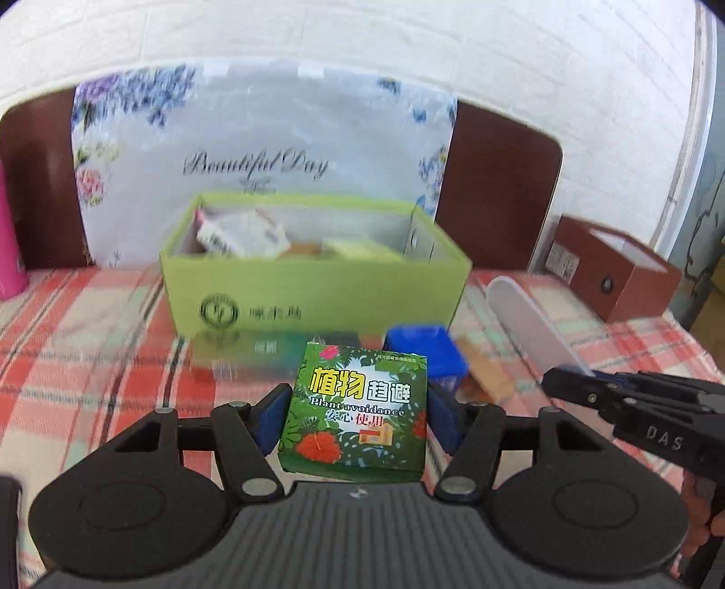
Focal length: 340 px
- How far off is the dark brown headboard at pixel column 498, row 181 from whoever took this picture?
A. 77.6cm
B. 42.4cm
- B. 42.4cm
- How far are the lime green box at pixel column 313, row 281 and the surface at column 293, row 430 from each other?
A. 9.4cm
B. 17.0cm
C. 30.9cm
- B. 17.0cm
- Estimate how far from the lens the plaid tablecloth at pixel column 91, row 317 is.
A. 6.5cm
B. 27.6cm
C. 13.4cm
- B. 27.6cm
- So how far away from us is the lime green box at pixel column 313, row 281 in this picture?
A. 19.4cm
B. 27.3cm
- B. 27.3cm
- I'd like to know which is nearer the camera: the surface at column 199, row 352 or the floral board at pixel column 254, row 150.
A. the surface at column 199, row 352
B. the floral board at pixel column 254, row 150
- A. the surface at column 199, row 352
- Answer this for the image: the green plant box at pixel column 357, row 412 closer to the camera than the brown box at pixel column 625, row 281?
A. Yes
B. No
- A. Yes
